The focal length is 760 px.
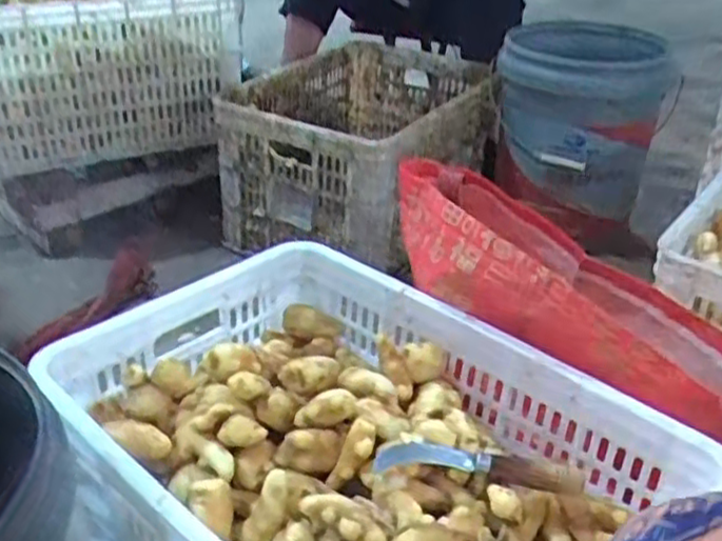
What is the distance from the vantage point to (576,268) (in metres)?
0.790

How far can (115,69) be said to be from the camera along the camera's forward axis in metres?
1.253

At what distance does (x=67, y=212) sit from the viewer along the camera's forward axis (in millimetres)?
1328

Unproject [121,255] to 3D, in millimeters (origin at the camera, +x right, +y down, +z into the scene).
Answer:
(-407, -26, 1284)

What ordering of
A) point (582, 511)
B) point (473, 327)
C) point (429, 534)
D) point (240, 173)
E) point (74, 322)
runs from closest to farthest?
point (429, 534), point (582, 511), point (473, 327), point (74, 322), point (240, 173)

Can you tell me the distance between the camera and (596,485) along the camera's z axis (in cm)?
70.8

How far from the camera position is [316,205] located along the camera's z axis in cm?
121.5

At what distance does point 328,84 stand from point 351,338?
82.6cm

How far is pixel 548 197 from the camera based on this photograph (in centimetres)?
138.7

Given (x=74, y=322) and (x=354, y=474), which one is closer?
(x=354, y=474)

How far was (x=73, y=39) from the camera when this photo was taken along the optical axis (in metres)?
1.198

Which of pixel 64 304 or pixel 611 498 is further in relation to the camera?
pixel 64 304

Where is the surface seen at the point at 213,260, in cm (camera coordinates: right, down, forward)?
(-26.6, -1.8, 136.4)

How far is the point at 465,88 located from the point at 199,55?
0.491m

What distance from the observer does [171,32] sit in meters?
1.256

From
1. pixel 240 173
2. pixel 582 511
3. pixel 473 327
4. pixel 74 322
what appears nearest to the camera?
pixel 582 511

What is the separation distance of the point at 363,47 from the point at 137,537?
1138mm

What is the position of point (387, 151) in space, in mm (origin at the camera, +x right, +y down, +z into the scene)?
(38, -173, 1098)

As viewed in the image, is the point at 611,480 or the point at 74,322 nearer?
the point at 611,480

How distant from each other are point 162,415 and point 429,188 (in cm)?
35.6

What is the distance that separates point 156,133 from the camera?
136.1cm

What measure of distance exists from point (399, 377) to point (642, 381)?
222 millimetres

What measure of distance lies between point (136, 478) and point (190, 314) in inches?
9.76
